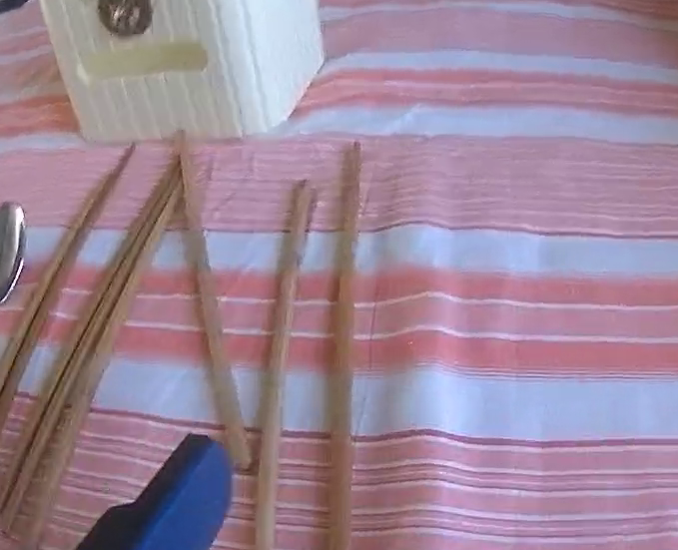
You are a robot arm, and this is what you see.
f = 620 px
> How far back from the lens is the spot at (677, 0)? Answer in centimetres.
I'd estimate 47.4 cm.
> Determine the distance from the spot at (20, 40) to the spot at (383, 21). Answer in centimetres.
About 45.3 cm apart.
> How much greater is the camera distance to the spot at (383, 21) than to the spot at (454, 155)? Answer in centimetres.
My estimate is 14.6 cm.
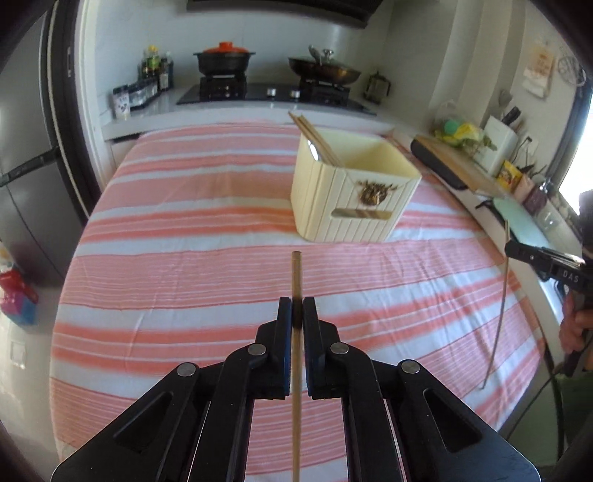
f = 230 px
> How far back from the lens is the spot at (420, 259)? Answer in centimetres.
I'd estimate 34.3 cm.
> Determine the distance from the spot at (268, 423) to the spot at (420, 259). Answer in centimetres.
About 32.8 cm apart.
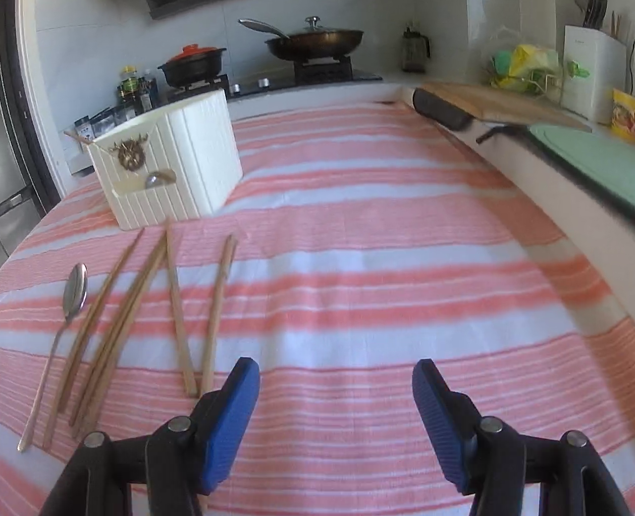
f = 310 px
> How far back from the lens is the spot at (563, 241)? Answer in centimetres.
I'd estimate 21.8 cm.
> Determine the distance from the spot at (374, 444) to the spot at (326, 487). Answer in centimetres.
About 3.2 cm apart.
